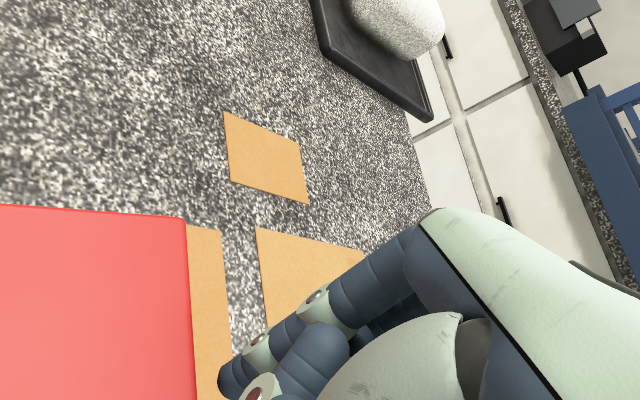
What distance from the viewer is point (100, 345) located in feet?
0.369

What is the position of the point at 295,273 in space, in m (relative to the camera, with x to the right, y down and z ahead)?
(-0.030, 0.089, 0.603)

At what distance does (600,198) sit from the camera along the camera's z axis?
175.0cm

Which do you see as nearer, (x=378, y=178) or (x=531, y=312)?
(x=531, y=312)

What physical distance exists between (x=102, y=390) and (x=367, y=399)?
64 mm

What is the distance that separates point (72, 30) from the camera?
492 millimetres

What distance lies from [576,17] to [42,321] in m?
2.517

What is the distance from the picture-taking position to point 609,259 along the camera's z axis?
6.101 ft

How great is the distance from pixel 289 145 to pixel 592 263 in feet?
5.320

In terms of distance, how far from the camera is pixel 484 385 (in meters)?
0.070

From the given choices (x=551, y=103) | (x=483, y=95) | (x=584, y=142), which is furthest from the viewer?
(x=483, y=95)

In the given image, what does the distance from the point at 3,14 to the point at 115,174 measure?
0.169 meters

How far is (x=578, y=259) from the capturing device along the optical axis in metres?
1.908

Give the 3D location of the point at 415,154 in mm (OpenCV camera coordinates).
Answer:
(205, -98, 1065)

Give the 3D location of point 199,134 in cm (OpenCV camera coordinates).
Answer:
(-14.0, -7.6, 57.4)

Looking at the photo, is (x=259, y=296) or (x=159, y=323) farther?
(x=259, y=296)

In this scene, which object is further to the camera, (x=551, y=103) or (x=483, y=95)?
(x=483, y=95)

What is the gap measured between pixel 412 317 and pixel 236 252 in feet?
1.397

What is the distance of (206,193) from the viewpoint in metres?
0.546

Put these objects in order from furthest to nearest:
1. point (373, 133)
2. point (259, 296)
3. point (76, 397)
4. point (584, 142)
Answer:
1. point (584, 142)
2. point (373, 133)
3. point (259, 296)
4. point (76, 397)

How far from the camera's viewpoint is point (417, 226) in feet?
0.389

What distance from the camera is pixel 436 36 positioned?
1.071 meters

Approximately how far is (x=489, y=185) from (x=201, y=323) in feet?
6.456
